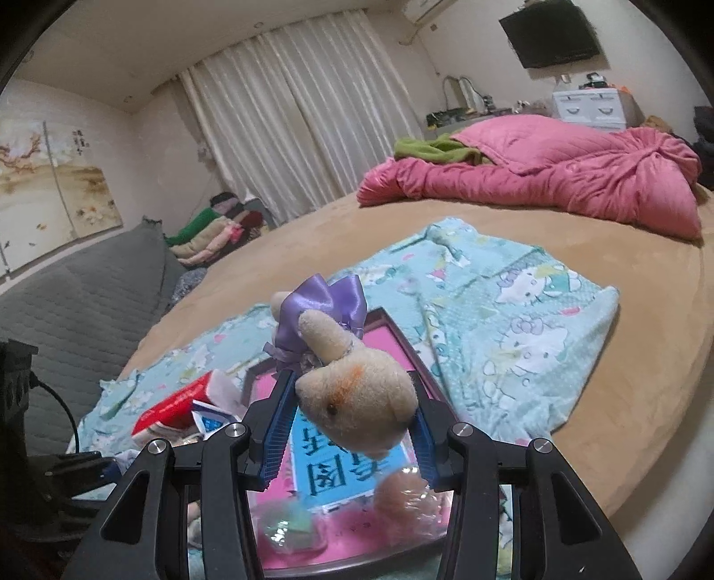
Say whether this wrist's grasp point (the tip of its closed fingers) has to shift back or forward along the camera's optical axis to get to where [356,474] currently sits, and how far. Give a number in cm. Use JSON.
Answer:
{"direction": "forward", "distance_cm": 8.9}

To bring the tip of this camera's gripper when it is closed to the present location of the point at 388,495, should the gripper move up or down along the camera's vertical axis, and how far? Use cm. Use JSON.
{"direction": "down", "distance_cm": 9.8}

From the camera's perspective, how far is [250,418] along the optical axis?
8.3 cm

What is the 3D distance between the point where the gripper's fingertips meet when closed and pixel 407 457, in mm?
139

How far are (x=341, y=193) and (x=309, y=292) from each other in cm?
290.8

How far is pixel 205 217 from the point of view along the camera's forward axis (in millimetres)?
1765

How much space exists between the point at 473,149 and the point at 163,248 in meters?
1.92

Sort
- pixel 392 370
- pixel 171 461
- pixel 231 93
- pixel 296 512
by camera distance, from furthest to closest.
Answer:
pixel 231 93, pixel 296 512, pixel 392 370, pixel 171 461

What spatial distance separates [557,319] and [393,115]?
3.15 meters

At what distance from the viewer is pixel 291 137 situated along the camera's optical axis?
7.901ft

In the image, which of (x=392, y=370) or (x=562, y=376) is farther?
(x=562, y=376)

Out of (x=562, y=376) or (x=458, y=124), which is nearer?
(x=562, y=376)

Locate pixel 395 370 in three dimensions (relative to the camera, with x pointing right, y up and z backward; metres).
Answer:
(0.015, -0.023, -0.095)

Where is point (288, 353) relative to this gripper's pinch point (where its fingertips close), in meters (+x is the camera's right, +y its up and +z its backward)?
(-0.034, 0.012, -0.006)

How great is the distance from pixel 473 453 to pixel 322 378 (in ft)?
0.20

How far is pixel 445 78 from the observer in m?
2.37

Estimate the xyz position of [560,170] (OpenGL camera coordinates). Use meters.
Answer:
(0.461, 0.299, -0.425)

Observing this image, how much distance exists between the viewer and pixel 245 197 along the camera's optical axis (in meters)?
2.54

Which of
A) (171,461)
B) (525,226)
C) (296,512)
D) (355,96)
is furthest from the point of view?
(355,96)

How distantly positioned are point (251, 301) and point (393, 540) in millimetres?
703

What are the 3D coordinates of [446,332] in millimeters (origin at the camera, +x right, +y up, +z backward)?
(113, -33, -317)

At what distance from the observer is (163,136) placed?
204.1 cm

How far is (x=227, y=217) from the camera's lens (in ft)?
6.91

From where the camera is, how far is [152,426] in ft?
0.89

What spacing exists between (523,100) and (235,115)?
2767mm

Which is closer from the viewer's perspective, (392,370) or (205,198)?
(392,370)

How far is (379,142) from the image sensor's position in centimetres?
265.8
